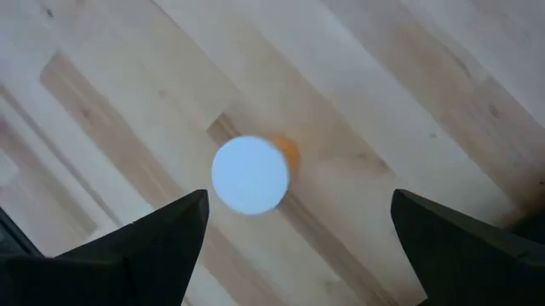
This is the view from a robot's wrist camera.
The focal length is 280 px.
**Let's figure out how wide the white cap is.**
4.6 cm

